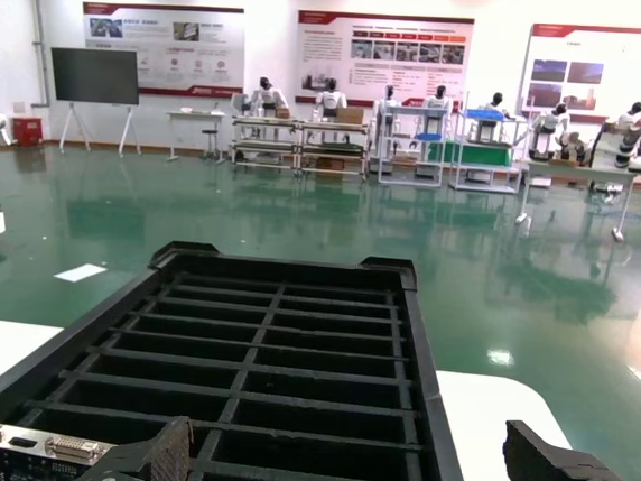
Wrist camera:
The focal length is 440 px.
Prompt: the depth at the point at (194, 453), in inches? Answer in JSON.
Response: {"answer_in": 12.3}

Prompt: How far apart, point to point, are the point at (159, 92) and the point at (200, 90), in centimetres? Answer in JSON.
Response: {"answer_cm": 73.7}

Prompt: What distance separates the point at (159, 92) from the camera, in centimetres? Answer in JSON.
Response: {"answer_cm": 778.7}

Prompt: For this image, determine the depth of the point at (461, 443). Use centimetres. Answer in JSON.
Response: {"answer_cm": 47.4}

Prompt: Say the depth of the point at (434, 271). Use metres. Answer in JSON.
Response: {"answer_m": 3.184}

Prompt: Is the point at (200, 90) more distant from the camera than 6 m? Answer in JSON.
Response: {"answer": true}

